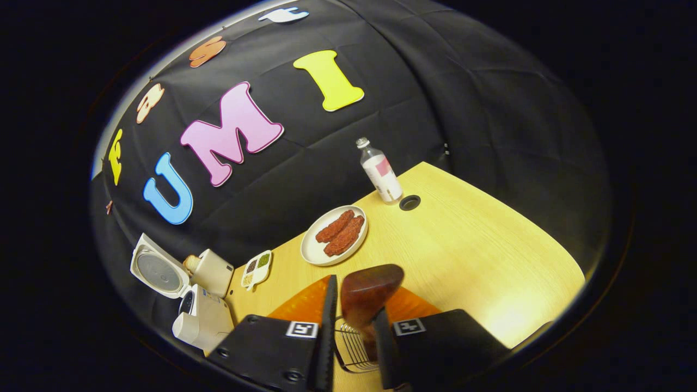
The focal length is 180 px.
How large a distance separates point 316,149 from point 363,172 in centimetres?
19.7

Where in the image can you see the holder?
[351, 348]

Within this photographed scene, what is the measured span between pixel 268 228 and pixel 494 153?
3.131ft

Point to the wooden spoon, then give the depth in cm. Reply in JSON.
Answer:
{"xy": [370, 288], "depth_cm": 7.0}

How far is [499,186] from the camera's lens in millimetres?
540

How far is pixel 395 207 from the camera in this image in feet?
1.39

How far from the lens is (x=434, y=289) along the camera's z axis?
20.8cm

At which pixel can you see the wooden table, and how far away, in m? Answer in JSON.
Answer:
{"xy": [479, 245], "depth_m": 0.220}

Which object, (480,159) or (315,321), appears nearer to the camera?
(315,321)

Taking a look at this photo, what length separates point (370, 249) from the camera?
0.35m

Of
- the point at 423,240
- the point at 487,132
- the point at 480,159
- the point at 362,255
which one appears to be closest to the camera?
the point at 423,240

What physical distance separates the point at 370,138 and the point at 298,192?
1.127ft

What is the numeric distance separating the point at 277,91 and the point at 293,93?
56 mm

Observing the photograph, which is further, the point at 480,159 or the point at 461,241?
the point at 480,159

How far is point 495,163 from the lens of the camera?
49.9 centimetres

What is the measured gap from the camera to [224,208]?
1.794 feet

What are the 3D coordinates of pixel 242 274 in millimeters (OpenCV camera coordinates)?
(-421, 328, 527)

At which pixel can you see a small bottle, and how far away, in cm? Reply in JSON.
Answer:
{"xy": [381, 171], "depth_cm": 38.7}

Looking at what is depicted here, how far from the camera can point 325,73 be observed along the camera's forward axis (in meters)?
0.46

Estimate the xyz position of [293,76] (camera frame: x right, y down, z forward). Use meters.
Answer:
(-0.195, -0.488, 0.435)

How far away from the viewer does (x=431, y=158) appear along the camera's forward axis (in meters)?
0.70

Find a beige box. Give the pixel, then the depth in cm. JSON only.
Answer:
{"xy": [209, 269], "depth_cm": 45.6}
